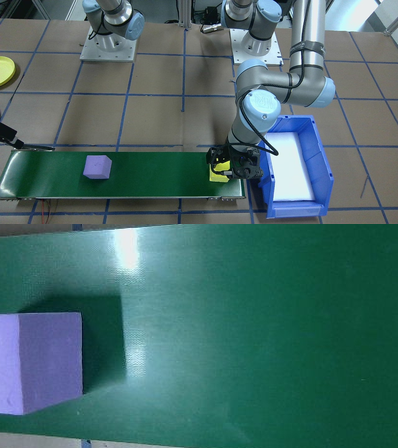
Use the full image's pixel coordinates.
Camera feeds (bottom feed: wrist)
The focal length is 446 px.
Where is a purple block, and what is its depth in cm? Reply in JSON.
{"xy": [13, 362], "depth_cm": 27.5}
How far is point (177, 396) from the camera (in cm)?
29.9
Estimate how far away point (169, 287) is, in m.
0.30
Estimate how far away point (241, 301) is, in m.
0.29
